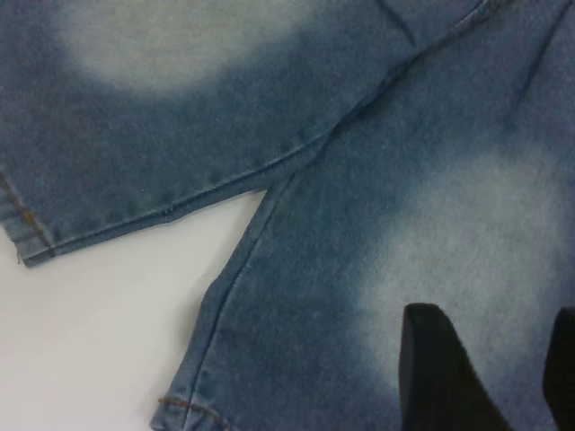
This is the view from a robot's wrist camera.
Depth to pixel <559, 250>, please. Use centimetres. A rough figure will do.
~32 centimetres
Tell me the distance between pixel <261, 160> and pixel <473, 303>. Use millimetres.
~145 millimetres
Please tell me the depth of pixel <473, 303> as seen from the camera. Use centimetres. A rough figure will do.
~31 centimetres
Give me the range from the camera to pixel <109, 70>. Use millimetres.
~325 millimetres
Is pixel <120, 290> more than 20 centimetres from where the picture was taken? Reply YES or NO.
YES
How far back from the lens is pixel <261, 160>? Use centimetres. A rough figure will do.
~32 centimetres
